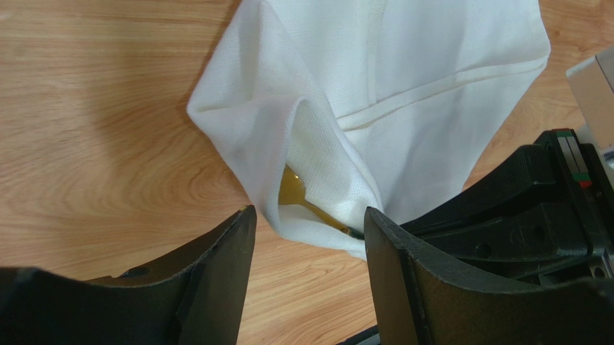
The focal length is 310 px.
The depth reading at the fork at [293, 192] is 18.3 centimetres.
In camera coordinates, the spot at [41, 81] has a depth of 12.2 centimetres.
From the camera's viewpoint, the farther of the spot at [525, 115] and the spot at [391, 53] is the spot at [525, 115].
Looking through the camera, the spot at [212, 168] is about 16.7 centimetres away.
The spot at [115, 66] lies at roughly 13.2 centimetres from the camera.
